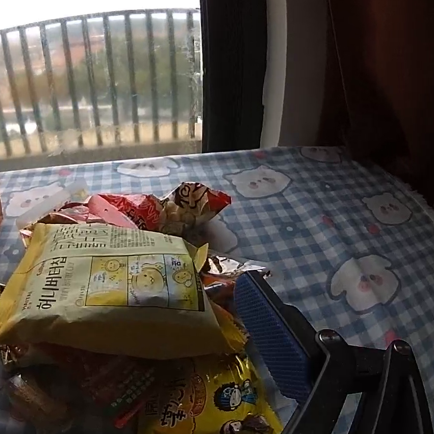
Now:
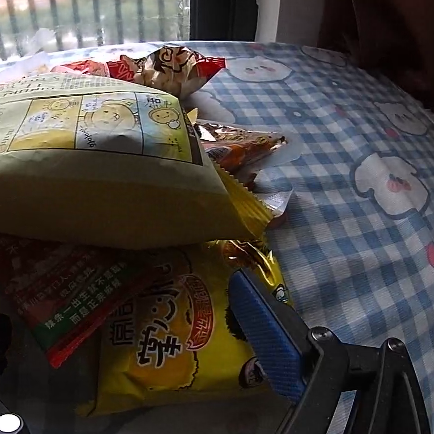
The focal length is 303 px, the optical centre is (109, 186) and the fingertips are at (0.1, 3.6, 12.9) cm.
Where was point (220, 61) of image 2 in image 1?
[227, 198]
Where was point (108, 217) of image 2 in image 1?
[148, 345]
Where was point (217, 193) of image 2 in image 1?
[213, 328]
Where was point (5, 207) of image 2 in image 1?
[86, 341]
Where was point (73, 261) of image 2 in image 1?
[125, 366]
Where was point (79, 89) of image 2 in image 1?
[124, 248]
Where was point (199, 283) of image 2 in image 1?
[199, 378]
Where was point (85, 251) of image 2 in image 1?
[132, 360]
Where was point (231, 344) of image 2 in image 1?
[215, 413]
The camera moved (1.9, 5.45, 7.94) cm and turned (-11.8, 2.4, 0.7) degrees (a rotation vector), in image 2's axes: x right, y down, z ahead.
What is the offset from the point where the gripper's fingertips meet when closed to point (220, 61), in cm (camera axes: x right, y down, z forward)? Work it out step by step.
Match in image 1: (227, 198)
Lens distortion: too large to triangulate
Estimated depth ≈ 23.1 cm
Right of the camera ≈ 9.6 cm
Down from the camera ≈ -10.8 cm
Offset = (right, down, depth) - fingertips = (9.6, -10.8, 23.1) - (0.1, 3.6, 12.9) = (9.5, -14.4, 10.2) cm
If I closed now, would that point be between the fingertips? no
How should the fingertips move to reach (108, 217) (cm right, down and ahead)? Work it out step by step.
Match in image 1: (148, 345)
Lens distortion: too large to triangulate
Estimated depth ≈ 11.4 cm
Right of the camera = (x - centre x) × depth / focal length = (108 - 109) × 11.4 / 303 = 0.0 cm
Down from the camera = (y - centre y) × depth / focal length = (217 - 186) × 11.4 / 303 = 1.2 cm
Offset = (right, down, depth) - fingertips = (0.0, 1.2, 11.4) - (0.1, 3.6, 12.9) = (-0.1, -2.4, -1.5) cm
If I closed now, would that point be between the fingertips? no
